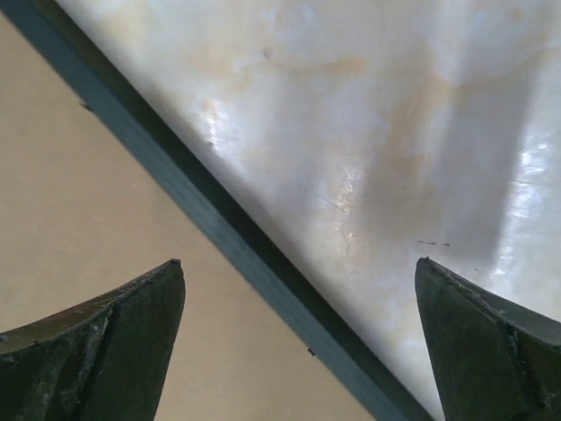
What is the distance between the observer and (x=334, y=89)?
0.482ft

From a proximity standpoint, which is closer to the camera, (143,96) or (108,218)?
(143,96)

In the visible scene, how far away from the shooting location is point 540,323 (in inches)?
3.26

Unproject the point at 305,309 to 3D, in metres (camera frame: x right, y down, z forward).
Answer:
(0.012, 0.045, 0.177)

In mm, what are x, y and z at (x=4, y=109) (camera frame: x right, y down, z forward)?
(-140, -51, 207)

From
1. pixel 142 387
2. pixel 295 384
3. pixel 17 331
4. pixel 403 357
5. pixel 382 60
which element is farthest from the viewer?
pixel 295 384

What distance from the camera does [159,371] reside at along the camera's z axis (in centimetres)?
12.3

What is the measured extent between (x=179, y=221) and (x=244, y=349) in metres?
0.078

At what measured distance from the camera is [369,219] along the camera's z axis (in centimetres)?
16.0

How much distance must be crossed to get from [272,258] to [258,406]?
99 millimetres

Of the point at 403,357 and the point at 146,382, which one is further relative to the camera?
the point at 403,357

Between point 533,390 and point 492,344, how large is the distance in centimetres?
1.6

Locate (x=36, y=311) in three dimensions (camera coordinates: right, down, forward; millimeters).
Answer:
(-156, 65, 259)

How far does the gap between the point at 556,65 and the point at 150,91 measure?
158 mm

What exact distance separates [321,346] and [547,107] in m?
0.134

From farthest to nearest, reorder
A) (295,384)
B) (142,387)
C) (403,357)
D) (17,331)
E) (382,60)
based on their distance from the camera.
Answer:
(295,384) → (403,357) → (382,60) → (142,387) → (17,331)

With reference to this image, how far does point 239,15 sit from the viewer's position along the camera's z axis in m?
0.150

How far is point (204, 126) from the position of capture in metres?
0.172

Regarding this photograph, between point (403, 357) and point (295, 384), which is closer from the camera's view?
point (403, 357)

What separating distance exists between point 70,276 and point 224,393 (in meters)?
0.112

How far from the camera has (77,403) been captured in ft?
0.265

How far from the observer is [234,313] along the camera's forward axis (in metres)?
0.202

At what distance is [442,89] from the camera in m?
0.133
